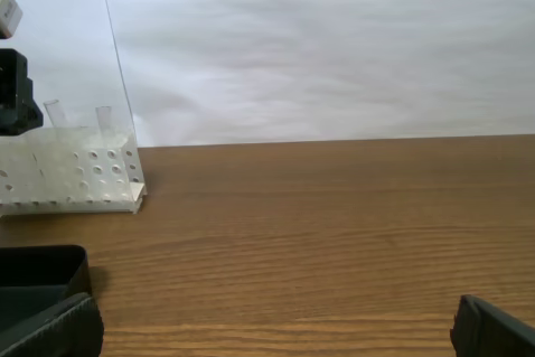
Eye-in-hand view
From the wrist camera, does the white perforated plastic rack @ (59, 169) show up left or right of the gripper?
Looks like left.
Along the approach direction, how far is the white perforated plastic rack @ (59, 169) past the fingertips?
Around 30 cm to go.
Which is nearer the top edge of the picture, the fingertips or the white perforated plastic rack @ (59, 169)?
The white perforated plastic rack @ (59, 169) is nearer the top of the picture than the fingertips.
